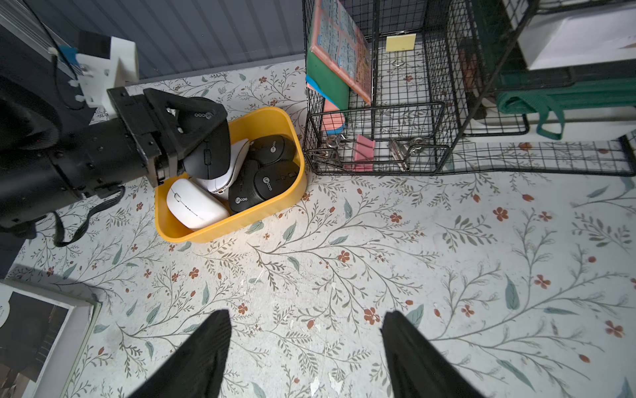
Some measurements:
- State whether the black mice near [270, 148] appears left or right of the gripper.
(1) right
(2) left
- (2)
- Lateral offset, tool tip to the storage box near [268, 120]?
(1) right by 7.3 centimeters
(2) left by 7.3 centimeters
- (2)
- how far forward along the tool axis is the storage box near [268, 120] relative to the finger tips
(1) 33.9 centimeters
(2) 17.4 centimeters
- (1)
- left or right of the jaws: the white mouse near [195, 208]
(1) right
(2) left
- (2)
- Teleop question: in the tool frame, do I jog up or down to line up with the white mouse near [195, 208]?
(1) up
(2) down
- (2)
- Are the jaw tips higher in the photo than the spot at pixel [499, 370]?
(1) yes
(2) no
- (1)
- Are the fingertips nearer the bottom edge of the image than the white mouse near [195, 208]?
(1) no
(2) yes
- (2)
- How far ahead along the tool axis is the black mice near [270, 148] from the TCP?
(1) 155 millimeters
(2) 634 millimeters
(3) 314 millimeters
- (3)
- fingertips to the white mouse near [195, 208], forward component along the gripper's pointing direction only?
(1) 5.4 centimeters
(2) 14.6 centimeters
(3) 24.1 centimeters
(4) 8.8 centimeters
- (3)
